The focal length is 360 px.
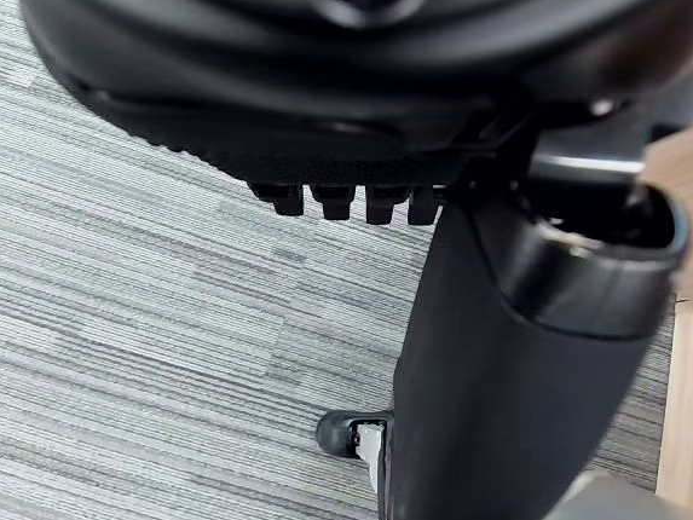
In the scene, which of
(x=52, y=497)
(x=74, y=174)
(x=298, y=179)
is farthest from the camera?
(x=74, y=174)

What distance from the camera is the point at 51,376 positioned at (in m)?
0.492

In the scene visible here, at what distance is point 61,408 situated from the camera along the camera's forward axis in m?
0.485

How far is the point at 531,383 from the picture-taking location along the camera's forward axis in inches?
1.79

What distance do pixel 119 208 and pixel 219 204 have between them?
14.1 centimetres

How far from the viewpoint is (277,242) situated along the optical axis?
559mm

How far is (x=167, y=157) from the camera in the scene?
56.7cm

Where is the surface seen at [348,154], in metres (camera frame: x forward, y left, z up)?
(0.052, 0.000, 0.015)

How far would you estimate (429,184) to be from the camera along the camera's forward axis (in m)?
0.067

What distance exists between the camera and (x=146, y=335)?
0.514 metres

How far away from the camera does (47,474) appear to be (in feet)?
1.533

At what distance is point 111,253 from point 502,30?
609 millimetres

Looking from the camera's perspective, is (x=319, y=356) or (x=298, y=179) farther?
(x=319, y=356)

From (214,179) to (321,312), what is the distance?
0.865 ft

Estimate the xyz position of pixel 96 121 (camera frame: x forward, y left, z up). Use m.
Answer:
(0.563, 0.379, 0.209)

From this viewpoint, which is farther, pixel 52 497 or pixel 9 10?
pixel 9 10

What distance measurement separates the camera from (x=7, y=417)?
0.475m

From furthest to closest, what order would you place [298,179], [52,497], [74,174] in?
[74,174], [52,497], [298,179]

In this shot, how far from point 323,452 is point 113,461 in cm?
27.5

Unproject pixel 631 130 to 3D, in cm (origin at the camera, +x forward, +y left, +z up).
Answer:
(4.3, -3.5, 1.6)

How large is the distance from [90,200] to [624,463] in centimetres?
90.1

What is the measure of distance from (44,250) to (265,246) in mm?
304

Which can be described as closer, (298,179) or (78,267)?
(298,179)
